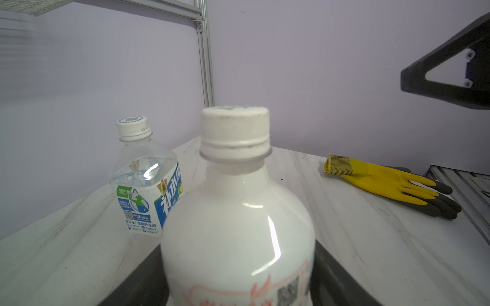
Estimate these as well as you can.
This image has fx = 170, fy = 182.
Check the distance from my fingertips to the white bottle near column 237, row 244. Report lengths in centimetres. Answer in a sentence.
The white bottle near column 237, row 244 lies roughly 4.0 cm from the fingertips.
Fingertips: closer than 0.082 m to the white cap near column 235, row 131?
Yes
